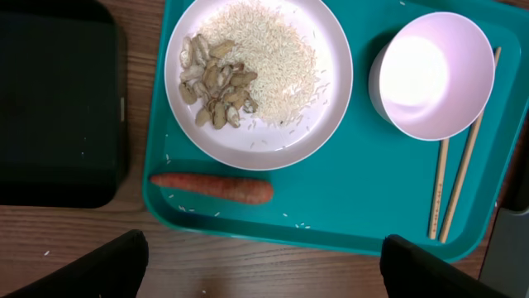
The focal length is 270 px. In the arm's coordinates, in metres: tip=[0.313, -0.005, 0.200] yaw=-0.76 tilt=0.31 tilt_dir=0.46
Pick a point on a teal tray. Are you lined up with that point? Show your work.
Teal tray: pixel (355, 191)
Spot straight below the gripper: (244, 151)
Error right in the image: about 0.133 m
Error up in the image: about -0.050 m
Image right, in the arm's axes = (cos(yaw), sin(yaw)) = (cos(-0.76), sin(-0.76)) = (0.725, -0.689)
Image up, in the arm's axes = (-sin(yaw), cos(yaw)) = (0.689, 0.725)
Move = error right * image right + error up * image up = 0.133 * (0.725, -0.689) + (-0.050) * (0.689, 0.725) = (0.062, -0.128) m
Target = tip + move = (0.313, -0.005) + (0.062, -0.128) = (0.375, -0.133) m
Distance to move = sqrt(0.062^2 + (-0.128)^2) = 0.142 m
Lined up (within 0.02 m)? 0.142 >= 0.02, so no
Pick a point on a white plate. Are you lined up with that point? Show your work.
White plate: pixel (282, 147)
Spot straight below the gripper: (244, 151)
Error right in the image: about 0.042 m
Error up in the image: about 0.004 m
Image right, in the arm's axes = (cos(yaw), sin(yaw)) = (cos(-0.76), sin(-0.76)) = (0.725, -0.689)
Image up, in the arm's axes = (-sin(yaw), cos(yaw)) = (0.689, 0.725)
Move = error right * image right + error up * image up = 0.042 * (0.725, -0.689) + 0.004 * (0.689, 0.725) = (0.033, -0.026) m
Target = tip + move = (0.313, -0.005) + (0.033, -0.026) = (0.346, -0.031) m
Distance to move = sqrt(0.033^2 + (-0.026)^2) = 0.042 m
Lined up (within 0.02 m)? 0.042 >= 0.02, so no
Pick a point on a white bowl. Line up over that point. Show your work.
White bowl: pixel (432, 69)
Spot straight below the gripper: (244, 151)
Error right in the image: about 0.207 m
Error up in the image: about 0.091 m
Image right, in the arm's axes = (cos(yaw), sin(yaw)) = (cos(-0.76), sin(-0.76)) = (0.725, -0.689)
Image up, in the arm's axes = (-sin(yaw), cos(yaw)) = (0.689, 0.725)
Move = error right * image right + error up * image up = 0.207 * (0.725, -0.689) + 0.091 * (0.689, 0.725) = (0.213, -0.077) m
Target = tip + move = (0.313, -0.005) + (0.213, -0.077) = (0.526, -0.082) m
Distance to move = sqrt(0.213^2 + (-0.077)^2) = 0.226 m
Lined up before the move (within 0.02 m)? 0.226 >= 0.02, so no
